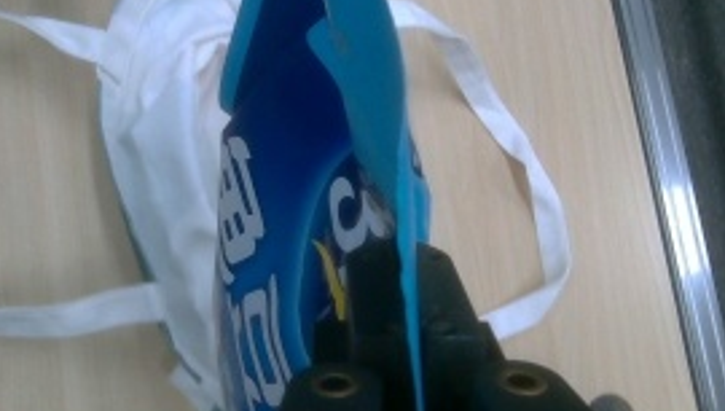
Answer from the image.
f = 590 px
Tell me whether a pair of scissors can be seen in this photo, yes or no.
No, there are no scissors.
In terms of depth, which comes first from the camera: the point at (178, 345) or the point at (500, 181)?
The point at (178, 345).
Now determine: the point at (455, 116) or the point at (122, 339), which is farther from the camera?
The point at (455, 116).
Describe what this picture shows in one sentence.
A black gripper holds a blue package with white lettering above a white cloth bag with straps lying on a pale wooden surface.
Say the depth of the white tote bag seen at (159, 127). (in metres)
0.380 m.
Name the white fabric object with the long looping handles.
A tote bag
